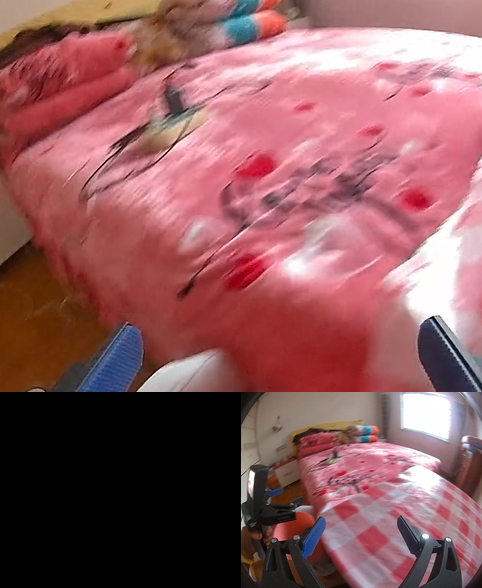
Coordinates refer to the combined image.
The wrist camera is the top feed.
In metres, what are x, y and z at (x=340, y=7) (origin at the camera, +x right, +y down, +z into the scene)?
(0.791, -1.637, 2.533)

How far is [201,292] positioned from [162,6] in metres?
1.924

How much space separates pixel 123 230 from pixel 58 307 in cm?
77.1

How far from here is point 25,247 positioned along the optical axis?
4.746 ft

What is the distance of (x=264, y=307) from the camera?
31.9 centimetres

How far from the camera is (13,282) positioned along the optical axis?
4.074 ft

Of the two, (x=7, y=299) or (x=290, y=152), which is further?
(x=7, y=299)

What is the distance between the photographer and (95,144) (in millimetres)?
928

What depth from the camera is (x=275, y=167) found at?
0.558 m

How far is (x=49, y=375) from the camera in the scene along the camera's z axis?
819 millimetres

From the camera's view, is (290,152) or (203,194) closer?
(203,194)

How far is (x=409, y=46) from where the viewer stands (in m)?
1.131

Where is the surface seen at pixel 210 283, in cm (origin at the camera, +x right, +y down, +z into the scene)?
(-3.5, 9.6, 37.3)

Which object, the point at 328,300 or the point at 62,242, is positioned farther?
the point at 62,242

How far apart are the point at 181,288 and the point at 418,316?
0.938 ft

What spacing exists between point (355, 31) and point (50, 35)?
153.2 centimetres

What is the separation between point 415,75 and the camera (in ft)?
2.580
